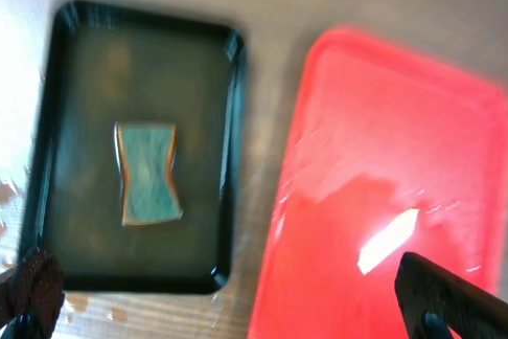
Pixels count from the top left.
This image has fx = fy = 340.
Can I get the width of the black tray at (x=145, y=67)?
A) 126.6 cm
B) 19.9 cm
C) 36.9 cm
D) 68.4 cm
B) 19.9 cm
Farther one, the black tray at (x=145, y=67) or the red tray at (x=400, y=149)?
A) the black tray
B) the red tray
B) the red tray
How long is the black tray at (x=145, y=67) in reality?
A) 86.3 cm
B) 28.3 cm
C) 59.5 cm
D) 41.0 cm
B) 28.3 cm
